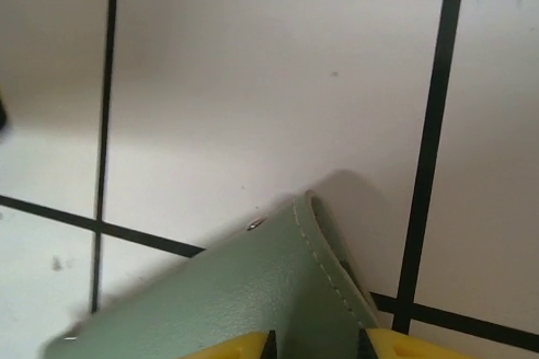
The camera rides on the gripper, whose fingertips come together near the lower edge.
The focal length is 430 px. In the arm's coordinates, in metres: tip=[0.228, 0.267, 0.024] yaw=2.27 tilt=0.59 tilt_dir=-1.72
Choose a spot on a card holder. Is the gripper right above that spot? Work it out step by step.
Card holder: at (221, 304)
Where the gripper would land: (322, 349)
Error right in the picture: about -0.026 m
Error up in the picture: about 0.008 m
Picture right, in the arm's axes = (cos(yaw), sin(yaw)) = (cos(2.27), sin(2.27)) = (-0.644, 0.765)
Picture up, in the arm's axes = (-sin(yaw), cos(yaw)) = (-0.765, -0.644)
Move = error right * picture right + error up * picture up = -0.026 * (-0.644, 0.765) + 0.008 * (-0.765, -0.644) = (0.011, -0.025) m
New position = tip + move = (0.228, 0.267) + (0.011, -0.025) = (0.239, 0.242) m
Length of the move = sqrt(0.011^2 + (-0.025)^2) = 0.027 m
Lined up (within 0.02 m)? 0.027 >= 0.02, so no
